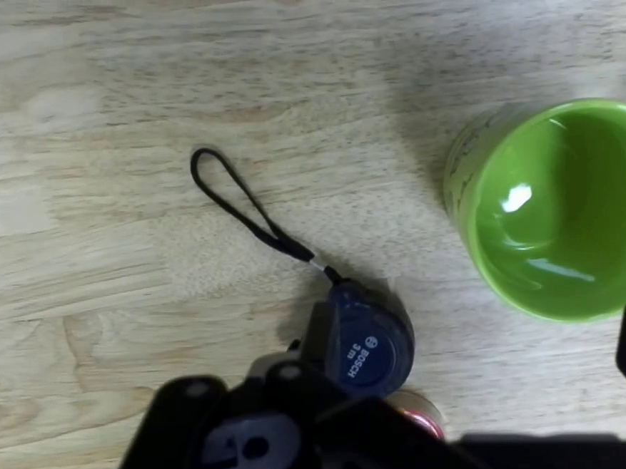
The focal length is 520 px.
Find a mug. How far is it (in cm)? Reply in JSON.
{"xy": [572, 193], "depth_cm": 27.9}
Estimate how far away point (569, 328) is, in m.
0.311
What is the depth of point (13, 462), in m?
0.339
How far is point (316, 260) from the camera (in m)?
0.286
